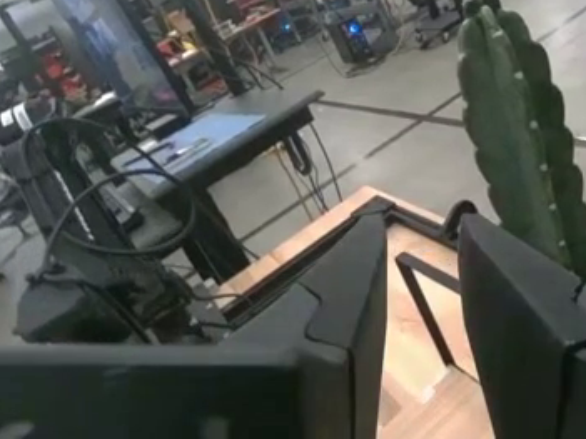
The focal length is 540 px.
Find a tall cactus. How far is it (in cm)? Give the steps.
Location: (515, 107)
Endpoints: (476, 156), (568, 131)
Apparent size = √((568 − 476)² + (156 − 131)²) = 95 px
Physical size ≈ 6.6 cm
Depth = focal length × physical size / apparent size = 540 × 6.6 / 95 = 37.5 cm
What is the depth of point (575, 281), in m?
0.075
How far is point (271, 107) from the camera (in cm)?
133.3
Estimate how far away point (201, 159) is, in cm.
117.4
